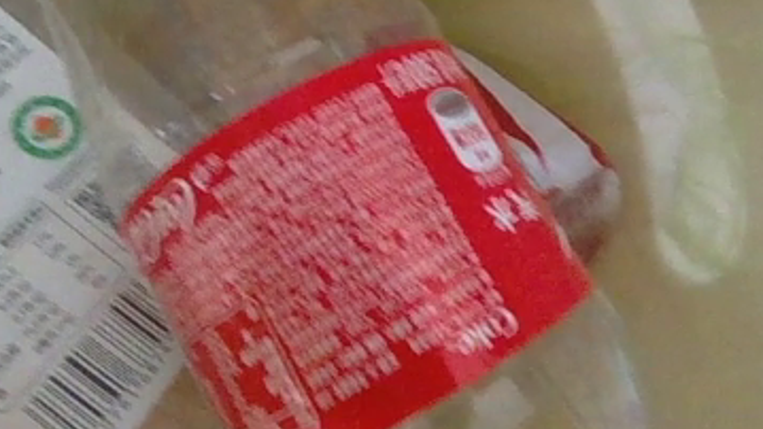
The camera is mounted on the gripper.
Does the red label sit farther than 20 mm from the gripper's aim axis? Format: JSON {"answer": false}
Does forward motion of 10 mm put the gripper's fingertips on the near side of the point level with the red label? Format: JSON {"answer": true}
